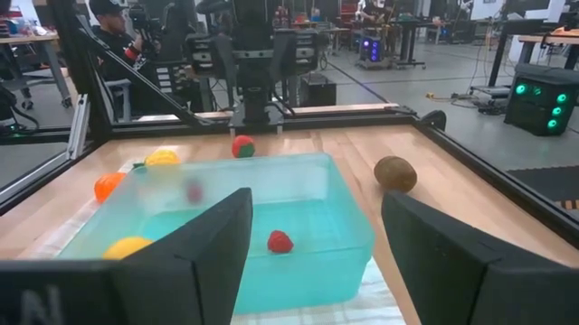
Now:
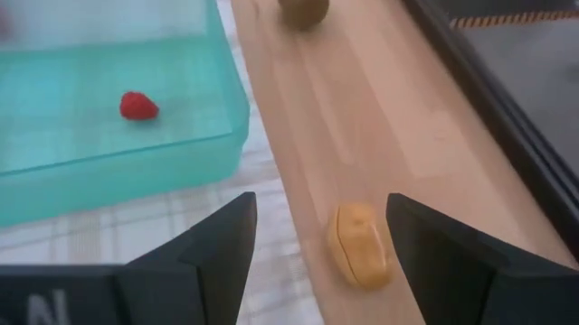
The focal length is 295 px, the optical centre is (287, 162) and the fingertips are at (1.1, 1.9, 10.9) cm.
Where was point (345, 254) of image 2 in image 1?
out of view
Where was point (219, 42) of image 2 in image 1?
[344, 201]
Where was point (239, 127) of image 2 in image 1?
[365, 244]
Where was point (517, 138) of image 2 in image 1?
out of view
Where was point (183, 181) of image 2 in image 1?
[314, 296]
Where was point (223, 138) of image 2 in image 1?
[351, 250]
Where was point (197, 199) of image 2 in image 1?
[325, 316]
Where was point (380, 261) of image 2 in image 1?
out of view
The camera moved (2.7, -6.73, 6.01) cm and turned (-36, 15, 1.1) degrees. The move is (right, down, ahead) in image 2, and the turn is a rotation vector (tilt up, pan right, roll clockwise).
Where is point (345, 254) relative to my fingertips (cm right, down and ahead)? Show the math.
Same point in image 1: out of view, so can't triangulate
Depth ~ 18.6 cm
Right of the camera = (x - centre x) * depth / focal length = (345 - 287) * 18.6 / 295 = 3.7 cm
Down from the camera = (y - centre y) * depth / focal length = (254 - 162) * 18.6 / 295 = 5.8 cm
Offset = (right, down, depth) - fingertips = (3.7, 5.8, 18.6) - (1.1, 1.9, 10.9) = (2.6, 3.9, 7.7) cm
Between the fingers? no
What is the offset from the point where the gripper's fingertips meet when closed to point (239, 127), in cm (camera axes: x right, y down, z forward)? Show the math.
Same point in image 1: (365, 244)
Lens distortion: small
Without the rotation = (365, 244) rotated by (36, -15, -1.1) degrees = (284, 50)
Disparity in y = 50 - 127 = -77 px
Pixels from centre = 50 - 162 = -112 px
Depth = (focal length * move down - pixels from centre * move ahead) / disparity = (295 * (-6.73) - (-112) * 6.01) / (-77) = (-1985.35 - (-673.12)) / (-77) = -1312.23 / (-77) = 17.0 cm
Right of the camera = (x - centre x) * depth / focal length = (239 - 287) * 17.0 / 295 = -2.8 cm
Down from the camera = (y - centre y) * depth / focal length = (127 - 162) * 17.0 / 295 = -2.0 cm
Offset = (right, down, depth) - fingertips = (-2.8, -2.0, 17.0) - (1.1, 1.9, 10.9) = (-3.9, -3.9, 6.1) cm
Between the fingers? no
